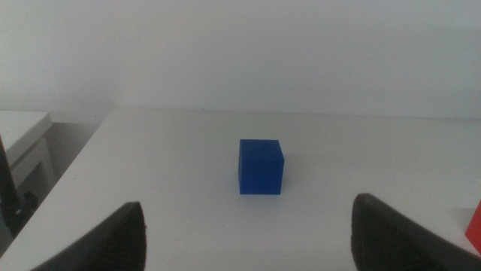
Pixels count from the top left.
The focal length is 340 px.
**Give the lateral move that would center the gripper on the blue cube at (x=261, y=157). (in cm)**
Right by 2.0 centimetres

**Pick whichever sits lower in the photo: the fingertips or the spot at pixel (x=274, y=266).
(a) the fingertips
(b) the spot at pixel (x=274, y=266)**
b

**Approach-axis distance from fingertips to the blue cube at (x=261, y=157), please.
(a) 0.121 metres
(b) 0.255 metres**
b

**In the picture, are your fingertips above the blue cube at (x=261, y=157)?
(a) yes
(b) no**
b

